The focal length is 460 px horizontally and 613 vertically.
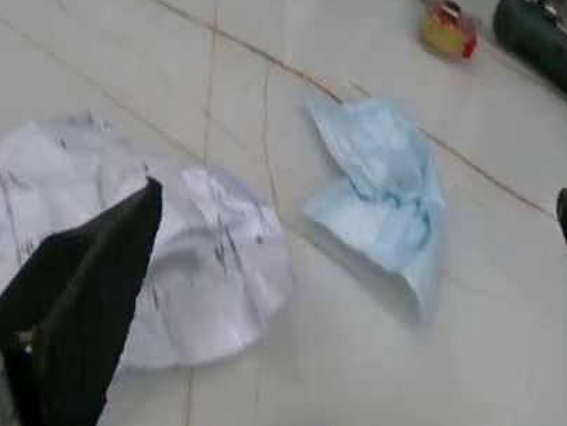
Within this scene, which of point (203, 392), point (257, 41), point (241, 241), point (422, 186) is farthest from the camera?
point (257, 41)

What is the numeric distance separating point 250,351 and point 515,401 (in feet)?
0.46

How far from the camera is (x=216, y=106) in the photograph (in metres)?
0.31

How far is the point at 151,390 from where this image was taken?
0.627ft

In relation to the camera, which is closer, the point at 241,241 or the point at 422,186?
the point at 241,241

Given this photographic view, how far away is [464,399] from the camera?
0.740 feet

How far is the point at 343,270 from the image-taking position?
0.833ft

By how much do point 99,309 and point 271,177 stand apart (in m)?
0.20

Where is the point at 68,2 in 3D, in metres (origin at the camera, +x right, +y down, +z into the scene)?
(-0.153, -0.113, 0.330)

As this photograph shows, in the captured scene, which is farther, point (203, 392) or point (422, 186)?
point (422, 186)

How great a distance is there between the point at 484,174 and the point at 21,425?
34.2 centimetres

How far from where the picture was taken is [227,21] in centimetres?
37.5

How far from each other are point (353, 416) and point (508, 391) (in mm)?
92

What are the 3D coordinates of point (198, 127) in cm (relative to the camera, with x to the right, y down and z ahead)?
(-5.3, -4.1, 28.9)

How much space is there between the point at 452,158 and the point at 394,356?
6.46 inches

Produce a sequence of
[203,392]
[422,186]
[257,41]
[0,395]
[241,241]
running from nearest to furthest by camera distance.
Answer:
[0,395] < [203,392] < [241,241] < [422,186] < [257,41]

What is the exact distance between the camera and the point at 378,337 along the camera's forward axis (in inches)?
9.21

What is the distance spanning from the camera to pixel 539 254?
30.7 cm

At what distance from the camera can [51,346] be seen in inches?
2.89

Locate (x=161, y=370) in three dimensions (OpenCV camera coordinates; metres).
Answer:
(-0.051, 0.049, 0.197)

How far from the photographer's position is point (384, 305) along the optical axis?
0.25m

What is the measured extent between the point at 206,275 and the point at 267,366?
42 mm
